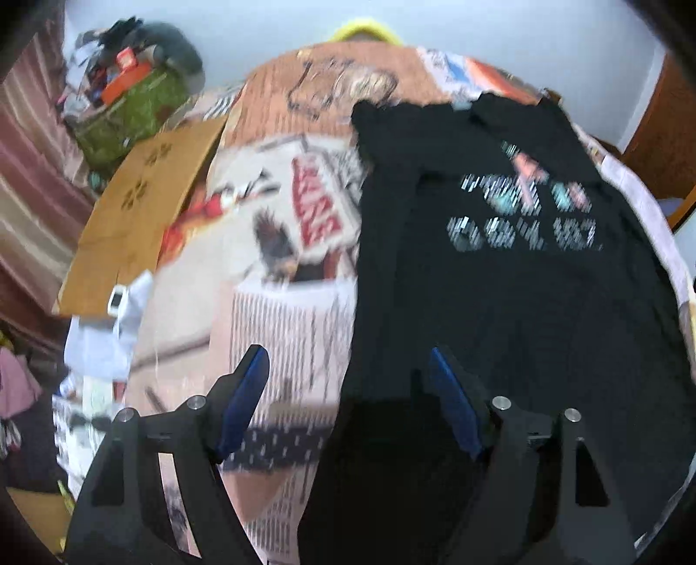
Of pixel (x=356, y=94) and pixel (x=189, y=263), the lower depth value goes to pixel (x=189, y=263).
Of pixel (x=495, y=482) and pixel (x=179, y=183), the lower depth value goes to pixel (x=495, y=482).
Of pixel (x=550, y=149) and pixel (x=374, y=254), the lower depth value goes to pixel (x=374, y=254).
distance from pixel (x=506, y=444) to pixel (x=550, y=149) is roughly 36.3 centimeters
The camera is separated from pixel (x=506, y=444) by 5.1 centimeters.
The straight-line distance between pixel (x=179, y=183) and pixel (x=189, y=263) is 29.1 centimeters.
